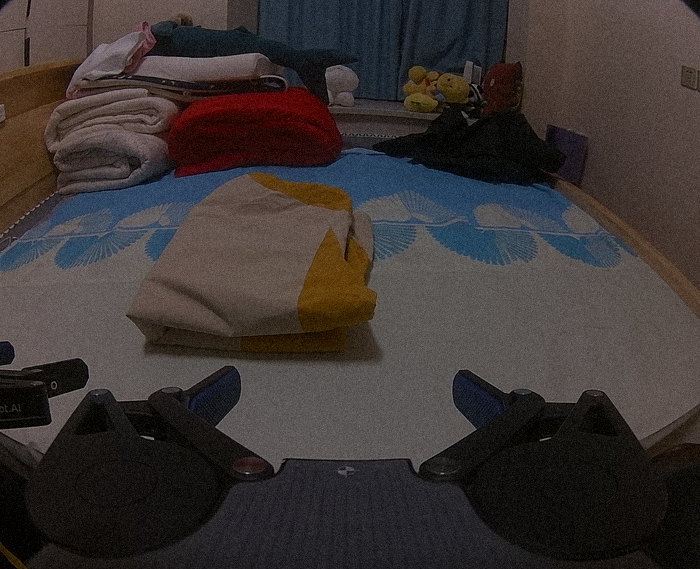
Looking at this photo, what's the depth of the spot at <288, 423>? roughly 303 mm
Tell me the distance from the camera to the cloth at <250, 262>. roughly 407 mm
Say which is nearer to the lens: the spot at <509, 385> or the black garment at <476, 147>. the spot at <509, 385>
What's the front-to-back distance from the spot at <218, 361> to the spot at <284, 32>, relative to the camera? roughly 1214 mm
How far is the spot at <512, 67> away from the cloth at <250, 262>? roughly 1609 mm
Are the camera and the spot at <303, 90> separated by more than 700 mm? yes
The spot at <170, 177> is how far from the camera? roughly 963 mm
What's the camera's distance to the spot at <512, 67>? roughly 1177 mm
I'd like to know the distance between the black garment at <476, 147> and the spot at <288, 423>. roughly 1091 mm
